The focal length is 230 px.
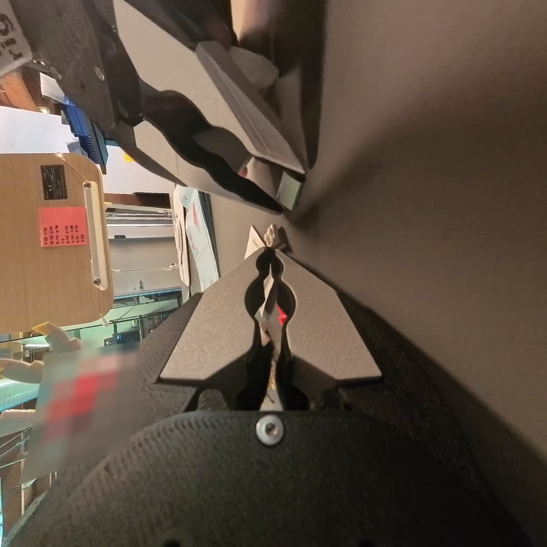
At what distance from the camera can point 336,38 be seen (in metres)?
0.095

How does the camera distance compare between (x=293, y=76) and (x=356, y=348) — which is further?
(x=293, y=76)

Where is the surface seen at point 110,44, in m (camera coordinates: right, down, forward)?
(-0.079, -0.111, 0.111)

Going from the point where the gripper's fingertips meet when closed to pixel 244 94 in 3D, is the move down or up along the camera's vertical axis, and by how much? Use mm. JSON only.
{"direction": "up", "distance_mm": 62}

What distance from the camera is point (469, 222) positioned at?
0.062 m

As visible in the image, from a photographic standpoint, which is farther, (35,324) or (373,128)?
(35,324)

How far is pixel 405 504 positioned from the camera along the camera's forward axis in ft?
0.133

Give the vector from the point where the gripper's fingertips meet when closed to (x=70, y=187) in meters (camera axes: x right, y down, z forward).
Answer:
(-0.404, -0.156, 0.304)

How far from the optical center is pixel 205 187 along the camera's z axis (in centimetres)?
14.3

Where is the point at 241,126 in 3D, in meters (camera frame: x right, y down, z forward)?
(-0.014, -0.066, 0.104)

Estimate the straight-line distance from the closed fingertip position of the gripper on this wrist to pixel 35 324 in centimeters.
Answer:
54.0

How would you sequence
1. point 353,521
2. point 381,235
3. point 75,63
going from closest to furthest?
point 353,521 < point 381,235 < point 75,63

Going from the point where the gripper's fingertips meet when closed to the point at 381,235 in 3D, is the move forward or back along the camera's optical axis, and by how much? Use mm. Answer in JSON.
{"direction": "back", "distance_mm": 67}

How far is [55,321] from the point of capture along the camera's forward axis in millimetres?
439

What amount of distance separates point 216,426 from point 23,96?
7.319 meters

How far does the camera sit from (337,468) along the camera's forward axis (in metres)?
0.045

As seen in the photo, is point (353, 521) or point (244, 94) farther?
point (244, 94)

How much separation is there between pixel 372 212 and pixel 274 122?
0.206 ft

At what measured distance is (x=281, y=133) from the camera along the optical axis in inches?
4.23

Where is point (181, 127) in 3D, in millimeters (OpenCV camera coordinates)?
(-55, -87, 137)

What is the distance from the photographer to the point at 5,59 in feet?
0.381

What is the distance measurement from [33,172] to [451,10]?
25.72 inches

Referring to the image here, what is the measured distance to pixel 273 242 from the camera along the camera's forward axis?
149 mm

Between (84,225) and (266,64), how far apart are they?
0.498 meters

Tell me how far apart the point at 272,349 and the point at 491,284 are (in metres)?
0.139

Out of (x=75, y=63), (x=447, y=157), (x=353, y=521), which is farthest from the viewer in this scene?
(x=75, y=63)

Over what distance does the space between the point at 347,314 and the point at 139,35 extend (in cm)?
14.5
